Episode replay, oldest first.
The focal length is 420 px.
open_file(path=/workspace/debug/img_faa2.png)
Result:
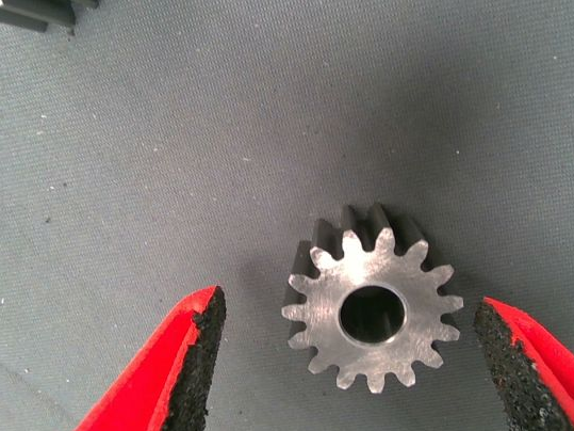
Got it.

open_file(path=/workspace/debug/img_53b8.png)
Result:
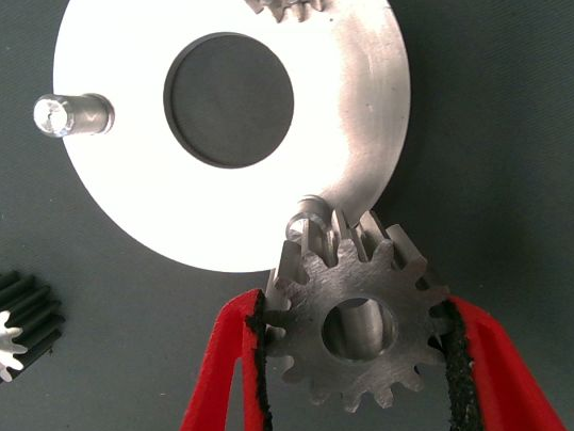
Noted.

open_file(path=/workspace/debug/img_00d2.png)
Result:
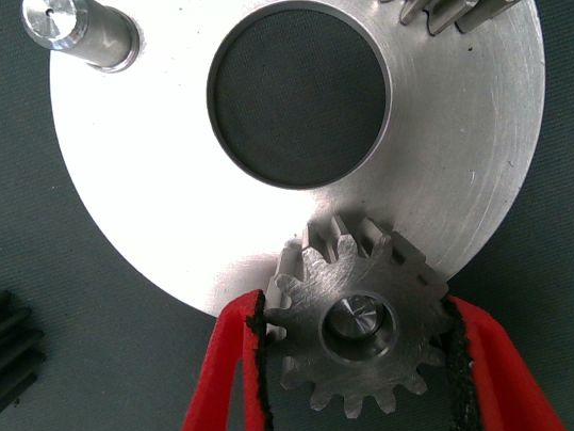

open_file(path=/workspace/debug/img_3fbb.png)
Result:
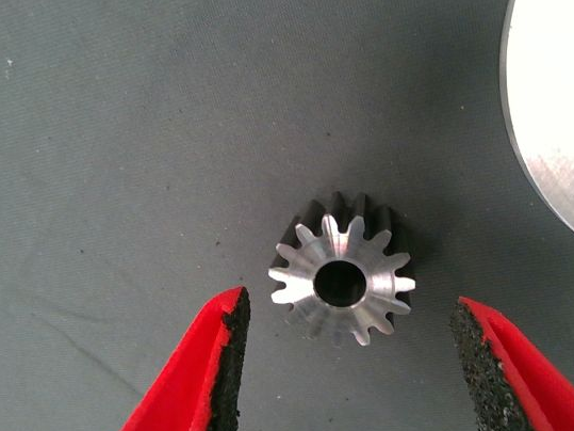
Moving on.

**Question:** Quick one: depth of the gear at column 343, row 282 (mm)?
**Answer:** 120 millimetres.

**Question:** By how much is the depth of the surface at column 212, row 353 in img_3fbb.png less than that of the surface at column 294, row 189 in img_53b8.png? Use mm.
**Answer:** 90 millimetres.

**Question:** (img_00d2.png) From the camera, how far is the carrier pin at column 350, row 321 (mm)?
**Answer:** 94 millimetres.

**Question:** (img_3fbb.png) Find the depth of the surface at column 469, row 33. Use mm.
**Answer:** 113 millimetres.

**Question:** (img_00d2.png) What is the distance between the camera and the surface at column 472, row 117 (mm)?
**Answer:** 113 millimetres.

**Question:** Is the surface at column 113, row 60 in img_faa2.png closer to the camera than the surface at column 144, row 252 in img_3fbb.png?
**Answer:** Yes.

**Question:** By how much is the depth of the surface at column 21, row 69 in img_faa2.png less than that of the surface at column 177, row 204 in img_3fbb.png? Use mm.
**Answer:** 36 millimetres.

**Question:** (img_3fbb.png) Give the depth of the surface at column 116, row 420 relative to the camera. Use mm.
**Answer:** 182 millimetres.

